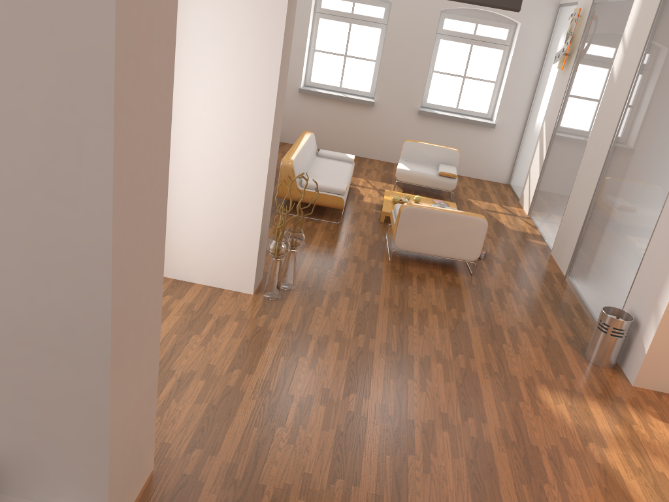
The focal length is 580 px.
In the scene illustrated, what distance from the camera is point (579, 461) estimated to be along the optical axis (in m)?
3.64

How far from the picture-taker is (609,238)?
18.4ft

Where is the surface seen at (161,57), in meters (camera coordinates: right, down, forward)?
(-0.63, -0.71, 2.12)

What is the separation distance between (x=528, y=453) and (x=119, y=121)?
3093 mm

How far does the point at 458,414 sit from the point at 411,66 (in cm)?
726

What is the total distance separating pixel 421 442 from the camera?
357cm

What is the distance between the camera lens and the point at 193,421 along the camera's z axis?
341cm

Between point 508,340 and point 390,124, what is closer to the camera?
point 508,340

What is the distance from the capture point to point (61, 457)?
2.41 metres

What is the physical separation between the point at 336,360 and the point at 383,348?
0.45m

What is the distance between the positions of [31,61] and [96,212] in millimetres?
510

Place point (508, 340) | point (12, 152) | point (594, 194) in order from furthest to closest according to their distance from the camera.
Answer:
point (594, 194) > point (508, 340) > point (12, 152)

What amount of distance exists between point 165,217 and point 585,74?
6518mm

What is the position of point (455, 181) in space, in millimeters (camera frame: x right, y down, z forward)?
(1772, -1023, 8516)

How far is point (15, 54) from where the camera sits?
1.81 m

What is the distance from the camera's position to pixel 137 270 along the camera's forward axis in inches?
90.2

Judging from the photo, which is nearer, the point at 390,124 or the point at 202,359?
the point at 202,359

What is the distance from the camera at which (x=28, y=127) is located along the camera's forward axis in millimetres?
1894

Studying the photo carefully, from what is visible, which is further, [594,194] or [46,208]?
[594,194]

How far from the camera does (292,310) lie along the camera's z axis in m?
4.84

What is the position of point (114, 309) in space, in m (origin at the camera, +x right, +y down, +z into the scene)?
(-0.81, 0.22, 2.14)

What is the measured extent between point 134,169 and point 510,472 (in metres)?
2.75

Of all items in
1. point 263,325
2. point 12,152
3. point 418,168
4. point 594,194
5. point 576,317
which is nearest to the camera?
point 12,152
